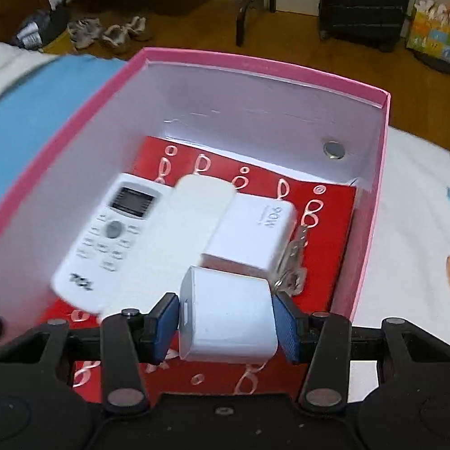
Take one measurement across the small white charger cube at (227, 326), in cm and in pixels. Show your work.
Real span ≈ 3.6 cm
Endpoints: (225, 362), (231, 273)
Span in pixels = √((231 - 225)² + (362 - 273)²) = 89 px
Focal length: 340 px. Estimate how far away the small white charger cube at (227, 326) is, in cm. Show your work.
Distance = focal length · real span / span in pixels = 340 · 3.6 / 89 = 13.8 cm
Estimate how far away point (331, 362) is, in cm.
6.9
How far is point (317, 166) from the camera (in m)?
0.284
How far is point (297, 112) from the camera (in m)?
0.252
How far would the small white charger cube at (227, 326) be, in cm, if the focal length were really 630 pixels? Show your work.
Distance = focal length · real span / span in pixels = 630 · 3.6 / 89 = 25.5 cm
